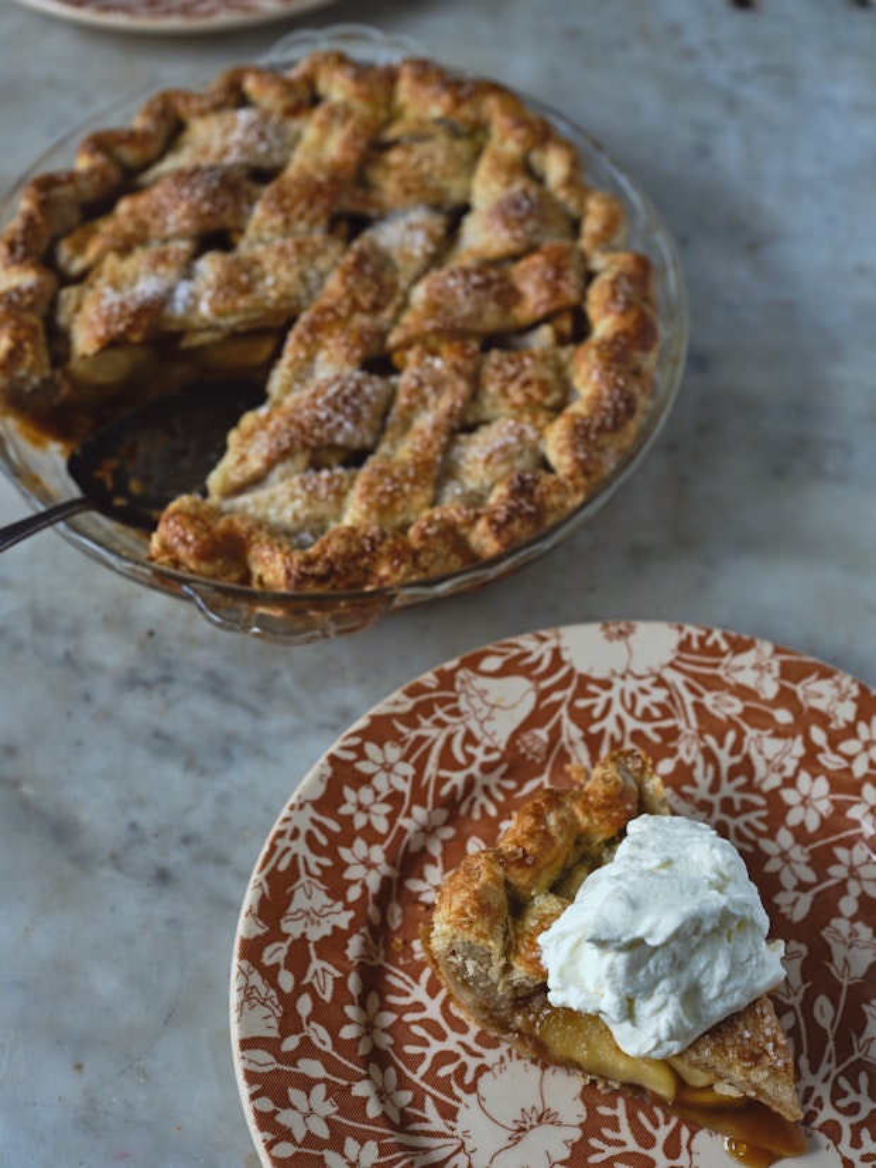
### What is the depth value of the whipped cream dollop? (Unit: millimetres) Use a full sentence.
The depth of the whipped cream dollop is 568mm.

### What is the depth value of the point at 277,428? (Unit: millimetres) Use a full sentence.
The depth of the point at 277,428 is 695mm.

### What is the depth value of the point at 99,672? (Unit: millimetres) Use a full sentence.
The depth of the point at 99,672 is 702mm.

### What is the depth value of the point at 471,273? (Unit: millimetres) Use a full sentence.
The depth of the point at 471,273 is 734mm.

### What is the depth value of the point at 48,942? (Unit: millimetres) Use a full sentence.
The depth of the point at 48,942 is 638mm.

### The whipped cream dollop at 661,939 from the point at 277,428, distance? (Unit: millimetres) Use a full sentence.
From the whipped cream dollop at 661,939 to the point at 277,428 it is 235mm.

